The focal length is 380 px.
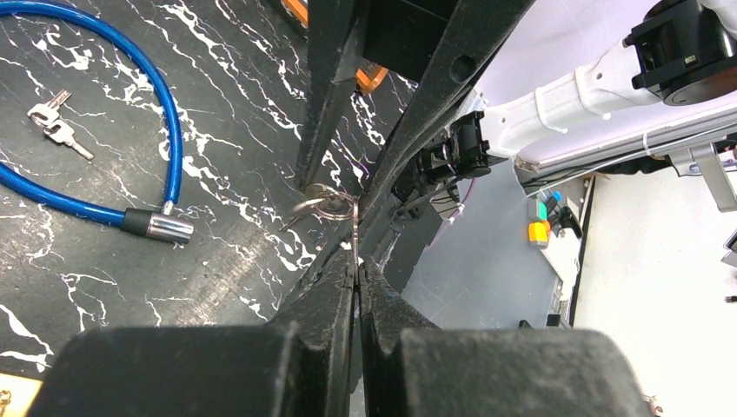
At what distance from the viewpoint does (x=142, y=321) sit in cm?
34.6

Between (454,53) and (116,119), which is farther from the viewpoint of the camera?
(116,119)

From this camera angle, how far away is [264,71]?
0.489 meters

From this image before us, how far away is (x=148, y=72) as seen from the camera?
0.387 metres

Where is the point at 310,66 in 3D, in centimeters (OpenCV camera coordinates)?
(-2.0, -5.7, 14.6)

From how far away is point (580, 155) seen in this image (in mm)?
785

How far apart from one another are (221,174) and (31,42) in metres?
0.198

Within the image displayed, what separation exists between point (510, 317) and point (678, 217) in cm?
224.0

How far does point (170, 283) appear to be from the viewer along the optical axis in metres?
0.367

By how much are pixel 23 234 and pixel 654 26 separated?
596 mm

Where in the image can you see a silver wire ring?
(323,207)

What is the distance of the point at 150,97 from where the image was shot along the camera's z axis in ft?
1.283

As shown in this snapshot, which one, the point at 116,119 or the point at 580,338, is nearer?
the point at 580,338

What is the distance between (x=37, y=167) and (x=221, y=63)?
22.1 centimetres

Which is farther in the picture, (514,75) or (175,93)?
(514,75)

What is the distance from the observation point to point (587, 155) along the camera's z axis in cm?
77.7

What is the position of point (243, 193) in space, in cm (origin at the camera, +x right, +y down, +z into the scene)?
(-13.7, -2.2, 43.5)

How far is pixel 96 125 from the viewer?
35.4 cm

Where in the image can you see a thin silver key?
(355, 239)
